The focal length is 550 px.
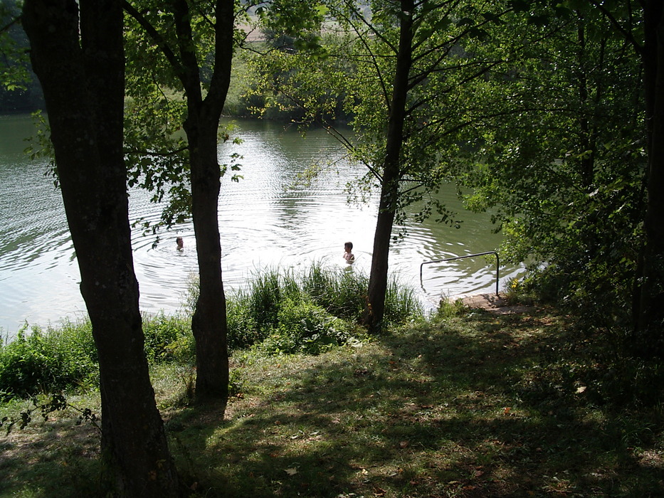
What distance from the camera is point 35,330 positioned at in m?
10.0

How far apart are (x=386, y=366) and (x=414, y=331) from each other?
2.48m

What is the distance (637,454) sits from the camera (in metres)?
3.97

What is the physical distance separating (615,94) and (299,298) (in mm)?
7096

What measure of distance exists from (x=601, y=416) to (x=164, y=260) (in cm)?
1478

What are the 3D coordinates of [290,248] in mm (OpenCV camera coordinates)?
(-1415, -12, 18484)

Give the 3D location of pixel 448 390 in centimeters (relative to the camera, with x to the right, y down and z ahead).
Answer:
(132, 159, 619)

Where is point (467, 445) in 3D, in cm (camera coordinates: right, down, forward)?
(113, 164, 456)

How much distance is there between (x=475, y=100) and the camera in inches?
410

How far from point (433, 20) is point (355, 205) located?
16886mm

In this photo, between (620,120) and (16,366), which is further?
(16,366)

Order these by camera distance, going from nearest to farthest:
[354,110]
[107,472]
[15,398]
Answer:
[107,472], [15,398], [354,110]

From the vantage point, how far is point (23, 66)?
7703mm

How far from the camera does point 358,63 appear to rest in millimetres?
11570

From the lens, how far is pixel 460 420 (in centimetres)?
514

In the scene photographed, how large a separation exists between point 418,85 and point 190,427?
8.48 m

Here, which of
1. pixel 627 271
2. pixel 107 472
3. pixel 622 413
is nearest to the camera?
pixel 107 472

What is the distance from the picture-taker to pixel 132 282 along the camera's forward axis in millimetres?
3375

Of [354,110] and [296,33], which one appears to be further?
[354,110]

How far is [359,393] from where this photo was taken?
647cm

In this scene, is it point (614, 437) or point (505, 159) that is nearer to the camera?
point (614, 437)

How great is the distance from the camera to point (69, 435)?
5.89 meters

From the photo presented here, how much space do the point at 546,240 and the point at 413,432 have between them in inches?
232
